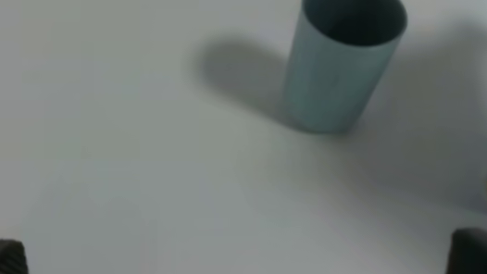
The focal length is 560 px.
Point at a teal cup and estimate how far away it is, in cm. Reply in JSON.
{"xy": [352, 23], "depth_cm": 40.5}
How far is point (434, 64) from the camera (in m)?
0.474
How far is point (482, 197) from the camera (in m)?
0.387
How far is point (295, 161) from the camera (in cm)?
40.0
